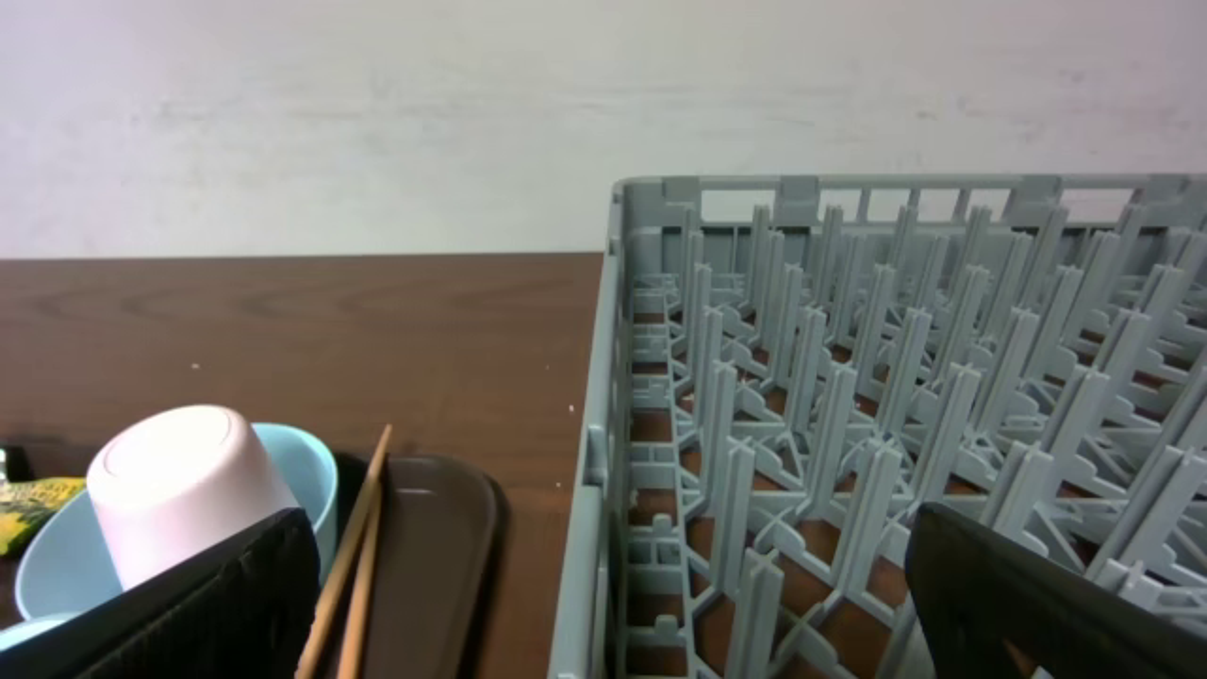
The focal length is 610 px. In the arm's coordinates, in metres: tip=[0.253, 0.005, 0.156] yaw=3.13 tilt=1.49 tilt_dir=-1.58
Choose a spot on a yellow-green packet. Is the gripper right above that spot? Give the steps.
Yellow-green packet: at (34, 498)
Going straight down, the gripper lands: below the image
Error right in the image ≈ -0.303 m
Error up in the image ≈ 0.168 m
Image right, in the arm's axes = (cos(yaw), sin(yaw)) = (cos(3.13), sin(3.13)) = (-1.000, 0.012)
Image up, in the arm's axes = (-sin(yaw), cos(yaw)) = (-0.012, -1.000)
Move = error right * image right + error up * image up = -0.303 * (-1.000, 0.012) + 0.168 * (-0.012, -1.000) = (0.301, -0.172) m
Target = tip + move = (0.253, 0.005) + (0.301, -0.172) = (0.554, -0.167) m
Distance to move = sqrt(0.301^2 + (-0.172)^2) = 0.347 m
Lined up (within 0.02 m)? 0.347 >= 0.02, so no
